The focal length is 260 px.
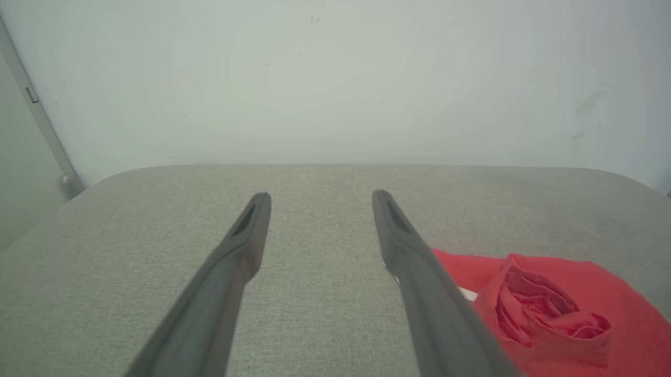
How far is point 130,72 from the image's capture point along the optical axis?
0.58 metres

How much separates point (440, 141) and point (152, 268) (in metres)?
0.67

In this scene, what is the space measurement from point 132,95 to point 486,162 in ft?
3.09

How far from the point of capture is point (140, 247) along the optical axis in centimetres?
29.0

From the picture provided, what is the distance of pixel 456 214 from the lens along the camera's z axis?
355 mm

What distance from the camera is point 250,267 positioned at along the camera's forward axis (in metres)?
0.08

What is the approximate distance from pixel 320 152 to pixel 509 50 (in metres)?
0.52

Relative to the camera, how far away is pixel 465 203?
38.3 centimetres

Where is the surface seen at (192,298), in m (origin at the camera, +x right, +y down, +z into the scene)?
(-0.034, 0.029, 0.061)

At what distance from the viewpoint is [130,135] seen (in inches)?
25.73

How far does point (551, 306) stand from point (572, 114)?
0.74 metres

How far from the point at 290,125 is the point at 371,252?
448mm

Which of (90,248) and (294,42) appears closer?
(90,248)

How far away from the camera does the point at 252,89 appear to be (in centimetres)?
60.6

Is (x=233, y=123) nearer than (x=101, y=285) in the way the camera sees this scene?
No

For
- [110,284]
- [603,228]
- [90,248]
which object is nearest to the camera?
[110,284]

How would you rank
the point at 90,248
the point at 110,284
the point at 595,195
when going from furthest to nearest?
the point at 595,195, the point at 90,248, the point at 110,284

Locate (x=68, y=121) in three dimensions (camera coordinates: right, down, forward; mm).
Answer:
(-679, -147, 627)

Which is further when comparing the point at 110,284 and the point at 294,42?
the point at 294,42

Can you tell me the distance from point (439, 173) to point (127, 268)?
1.568 ft

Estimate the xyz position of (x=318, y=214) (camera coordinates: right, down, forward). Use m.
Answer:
(-0.021, 0.049, 0.349)

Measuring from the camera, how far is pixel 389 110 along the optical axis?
25.32 inches

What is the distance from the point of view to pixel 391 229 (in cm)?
8.2
